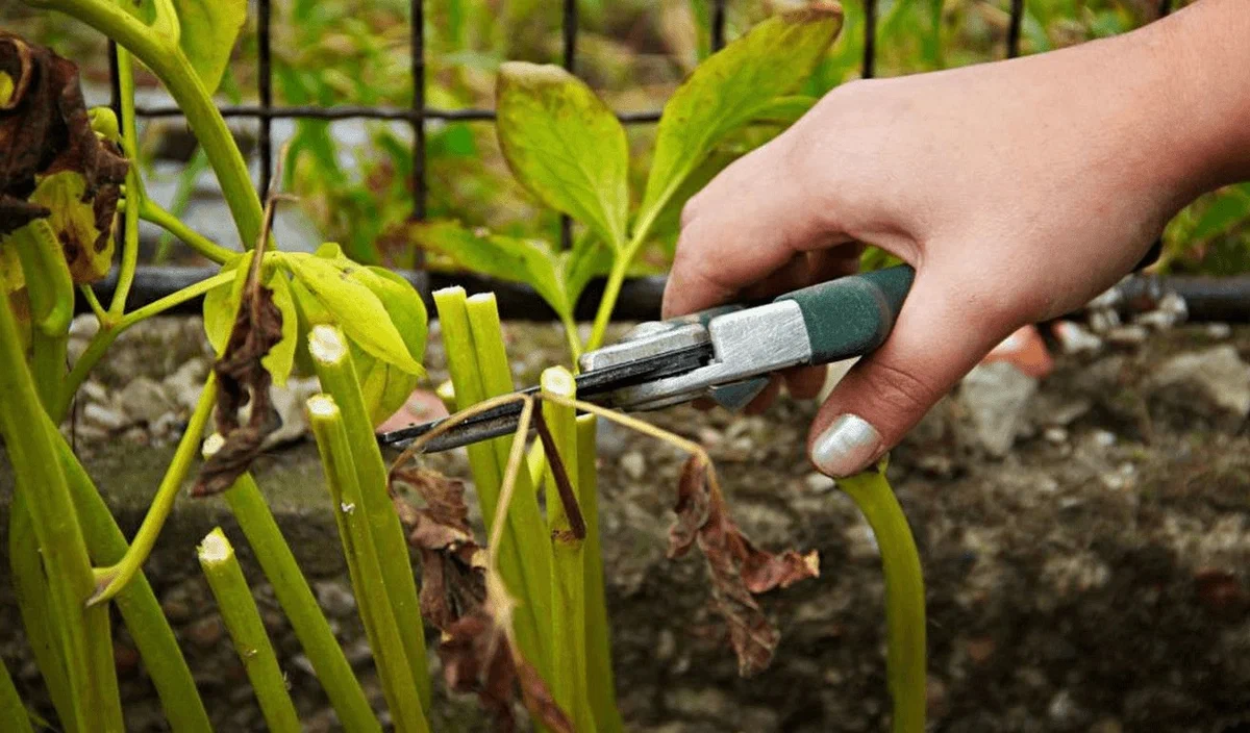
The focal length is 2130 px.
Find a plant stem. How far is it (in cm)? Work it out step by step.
Location: (494, 475)
Endpoints: (449, 287), (546, 677)
Apparent size = √((546 - 449)² + (677 - 287)²) = 402 px
Physical size ≈ 10.9 cm
Depth = focal length · physical size / apparent size = 2130 · 10.9 / 402 = 57.8 cm
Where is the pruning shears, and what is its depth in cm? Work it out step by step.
Location: (711, 351)
Endpoints: (377, 440), (906, 295)
Apparent size = √((906 - 377)² + (440 - 295)²) = 549 px
Physical size ≈ 14.8 cm
Depth = focal length · physical size / apparent size = 2130 · 14.8 / 549 = 57.4 cm
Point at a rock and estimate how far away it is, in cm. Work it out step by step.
Location: (998, 403)
Endpoints: (995, 455), (999, 362)
Apparent size = √((999 - 995)² + (455 - 362)²) = 93 px
Physical size ≈ 3.6 cm
Depth = focal length · physical size / apparent size = 2130 · 3.6 / 93 = 82.5 cm
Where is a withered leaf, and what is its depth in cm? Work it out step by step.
Location: (244, 389)
Endpoints: (224, 489), (256, 268)
Apparent size = √((256 - 224)² + (489 - 268)²) = 223 px
Physical size ≈ 5.1 cm
Depth = focal length · physical size / apparent size = 2130 · 5.1 / 223 = 48.7 cm
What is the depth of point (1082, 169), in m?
0.588
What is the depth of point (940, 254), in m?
0.588
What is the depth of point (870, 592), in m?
0.745
